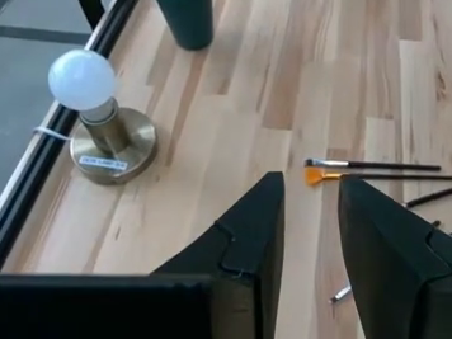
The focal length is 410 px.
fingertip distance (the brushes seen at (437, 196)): 37.6 cm
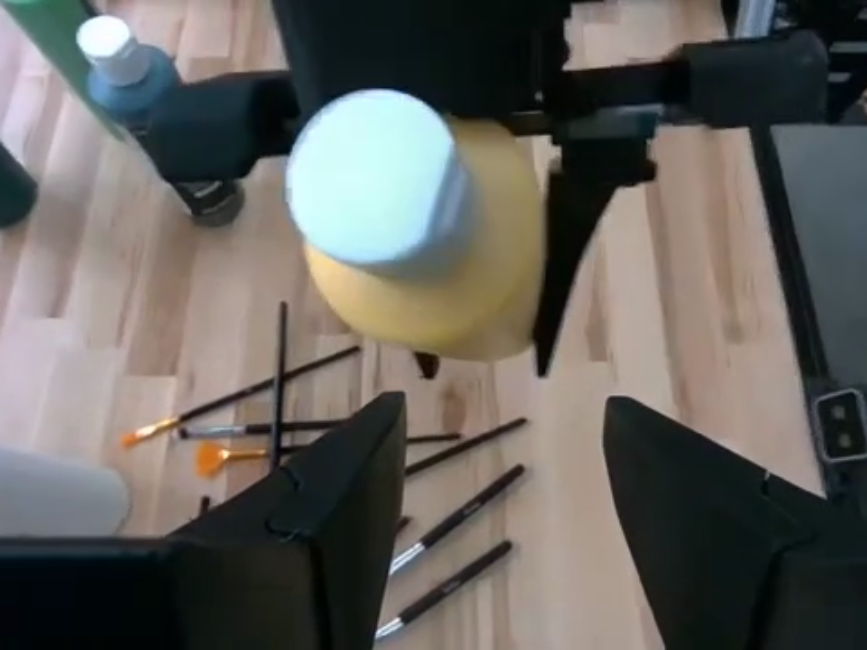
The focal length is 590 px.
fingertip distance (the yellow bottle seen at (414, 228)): 4.6 cm
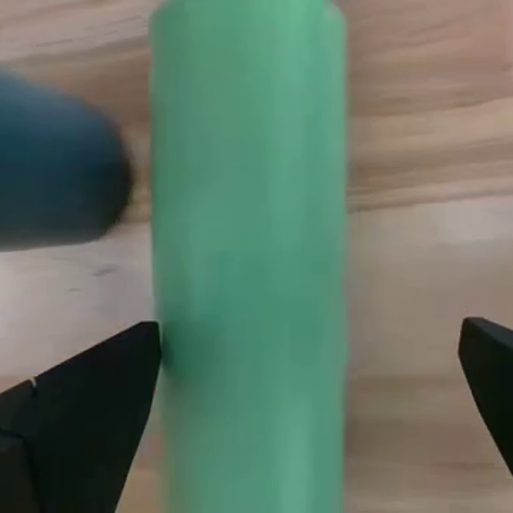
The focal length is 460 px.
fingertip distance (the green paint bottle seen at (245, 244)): 2.8 cm
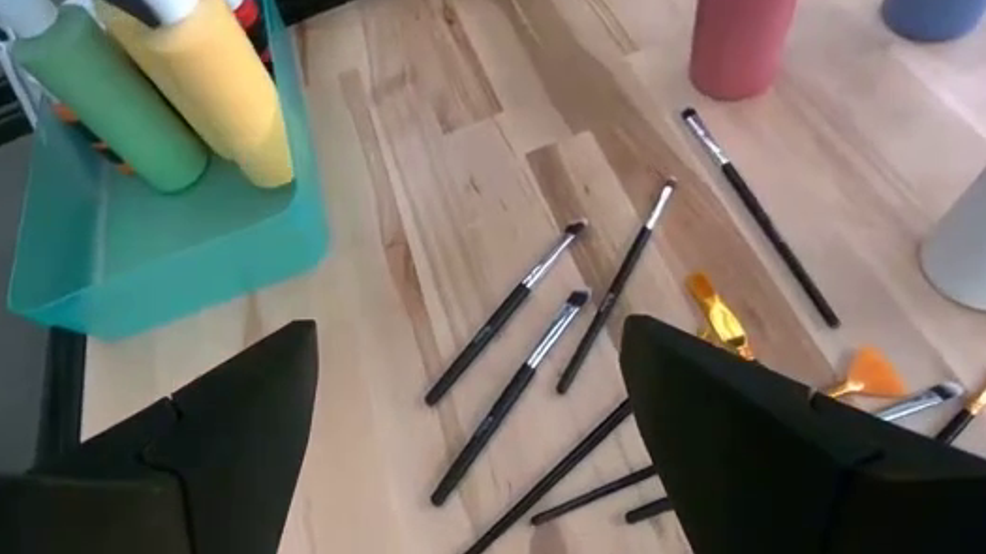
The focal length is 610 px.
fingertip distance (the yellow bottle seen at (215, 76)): 28.5 cm
